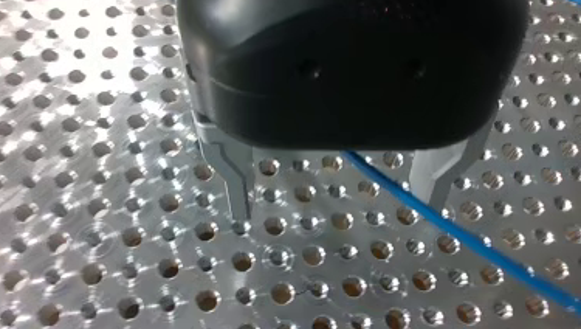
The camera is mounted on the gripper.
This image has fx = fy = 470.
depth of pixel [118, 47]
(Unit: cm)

Its depth is about 23.8cm.

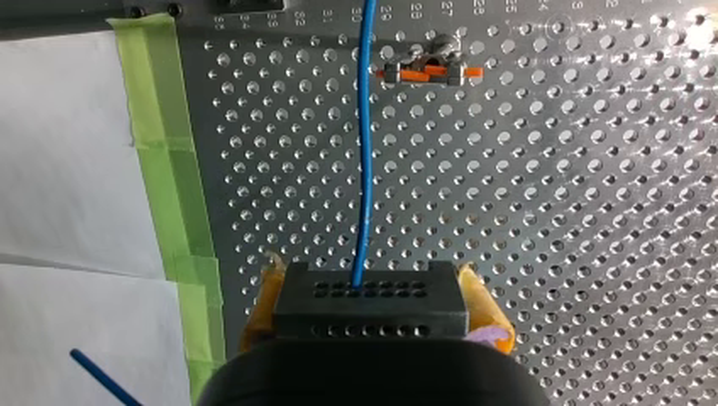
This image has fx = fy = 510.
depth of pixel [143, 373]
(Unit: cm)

Its depth is about 50.4cm.

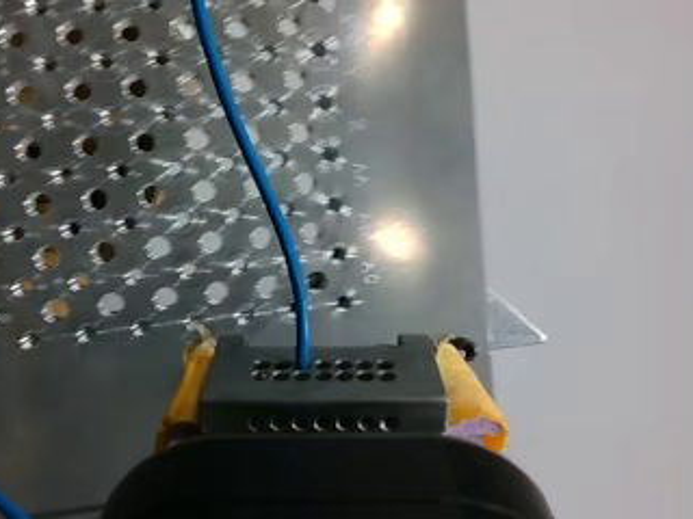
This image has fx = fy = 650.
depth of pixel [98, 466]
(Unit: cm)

Its depth is about 24.6cm.

